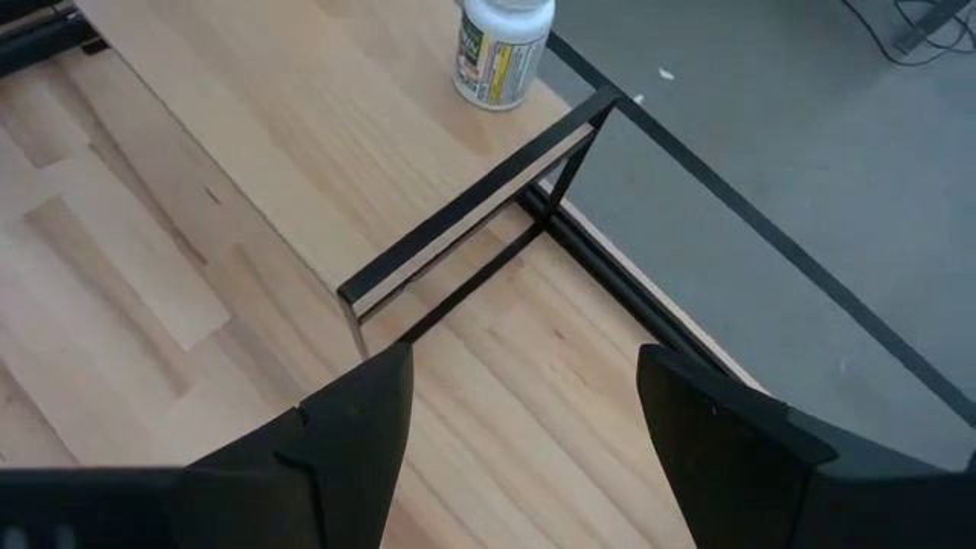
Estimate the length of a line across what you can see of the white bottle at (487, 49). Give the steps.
Real span: about 4.6 cm
Endpoints: (459, 46), (541, 57)
Span in the image = sqrt((541 - 459)^2 + (57 - 46)^2) = 83 px
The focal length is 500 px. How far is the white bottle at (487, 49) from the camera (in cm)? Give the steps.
Depth = focal length * real span / span in the image = 500 * 4.6 / 83 = 27.7 cm
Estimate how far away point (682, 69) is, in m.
1.765
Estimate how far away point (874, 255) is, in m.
1.603
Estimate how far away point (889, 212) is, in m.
1.684
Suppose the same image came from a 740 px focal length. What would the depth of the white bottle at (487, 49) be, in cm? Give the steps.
Depth = focal length * real span / span in the image = 740 * 4.6 / 83 = 41.0 cm
